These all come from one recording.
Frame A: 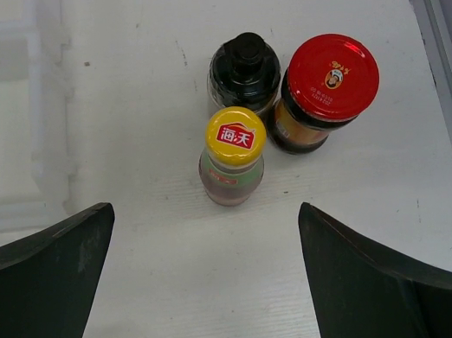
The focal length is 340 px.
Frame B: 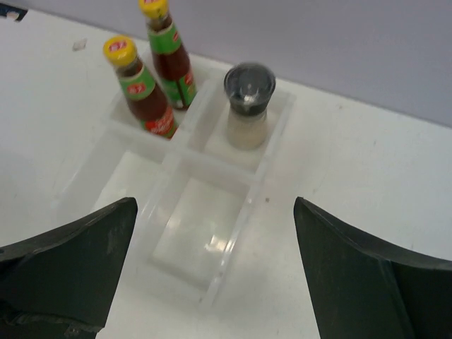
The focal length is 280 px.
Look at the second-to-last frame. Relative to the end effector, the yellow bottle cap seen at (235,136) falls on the right.
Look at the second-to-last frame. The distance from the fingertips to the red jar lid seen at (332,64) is 0.162 meters.
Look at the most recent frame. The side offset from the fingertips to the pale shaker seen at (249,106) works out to 0.032 meters right.
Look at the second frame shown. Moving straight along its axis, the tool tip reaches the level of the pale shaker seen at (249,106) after 0.191 meters.
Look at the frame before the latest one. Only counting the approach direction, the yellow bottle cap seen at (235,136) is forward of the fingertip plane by 0.048 meters.
